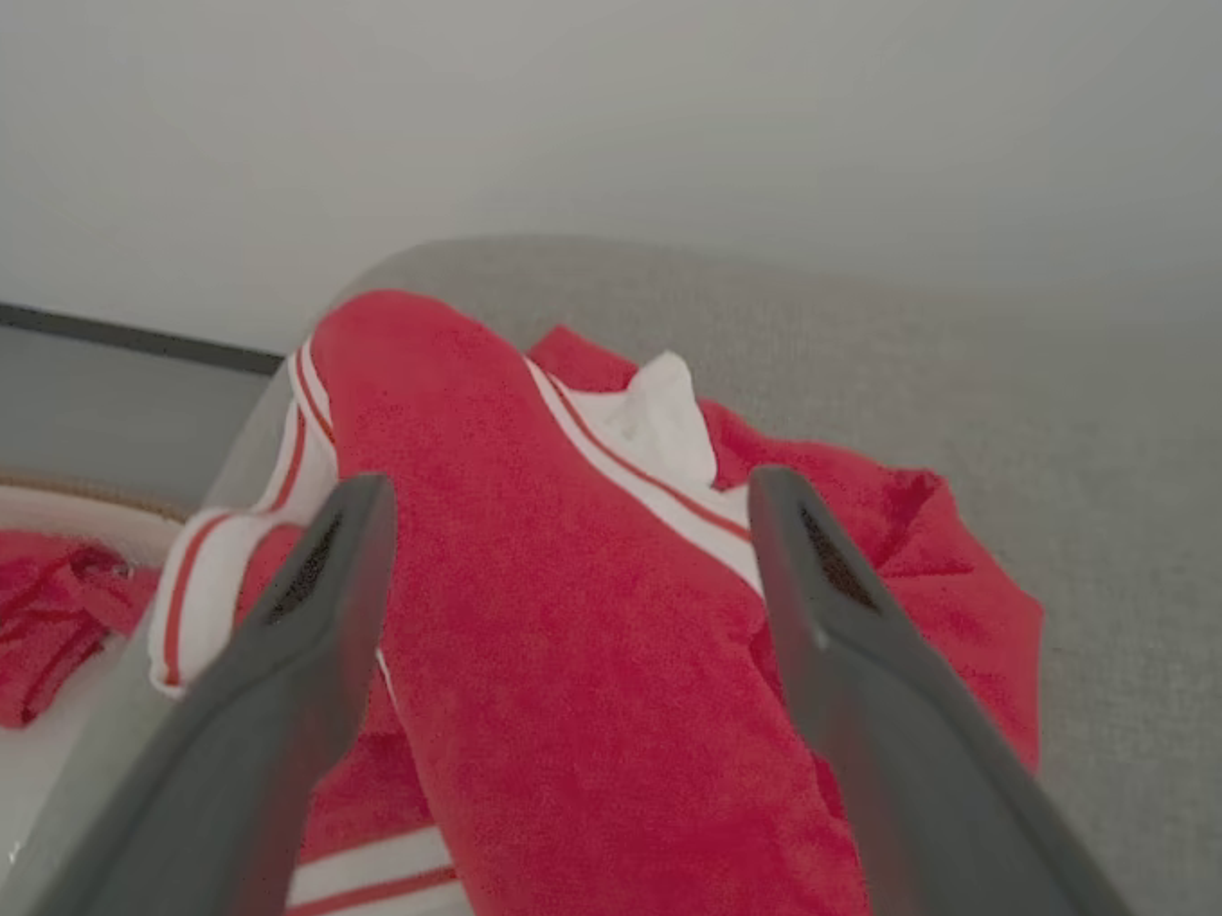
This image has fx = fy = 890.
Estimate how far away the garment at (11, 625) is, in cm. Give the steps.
Real size ~ 11.7 cm
Edges: (0, 724), (23, 531)
Size in the image = sqrt((23 - 0)**2 + (724 - 531)**2) = 194 px
Distance from the camera = focal length * real size / size in the image = 890 * 11.7 / 194 = 53.7 cm
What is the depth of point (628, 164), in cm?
53.7
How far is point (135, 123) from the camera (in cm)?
58.6
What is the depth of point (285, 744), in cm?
7.4
